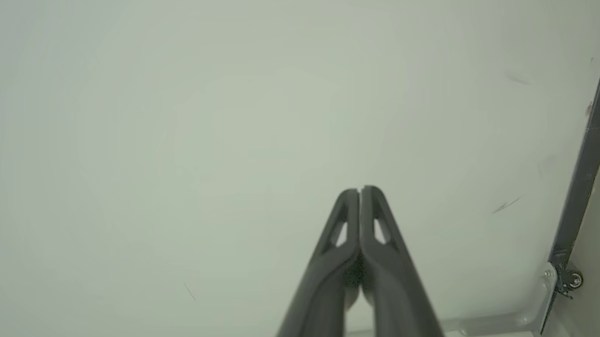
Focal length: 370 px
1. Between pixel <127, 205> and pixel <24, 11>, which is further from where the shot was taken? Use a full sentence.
From the camera's viewpoint, the farther of pixel <24, 11> and pixel <127, 205> is pixel <127, 205>.
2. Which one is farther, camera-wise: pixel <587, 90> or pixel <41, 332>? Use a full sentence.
Of pixel <587, 90> and pixel <41, 332>, the more distant from the viewpoint is pixel <41, 332>.
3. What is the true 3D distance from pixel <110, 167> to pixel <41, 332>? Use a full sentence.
Measured in 3D, the distance from pixel <110, 167> to pixel <41, 332> is 511 mm.
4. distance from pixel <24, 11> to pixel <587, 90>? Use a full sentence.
Taking depth into account, pixel <24, 11> and pixel <587, 90> are 806 mm apart.
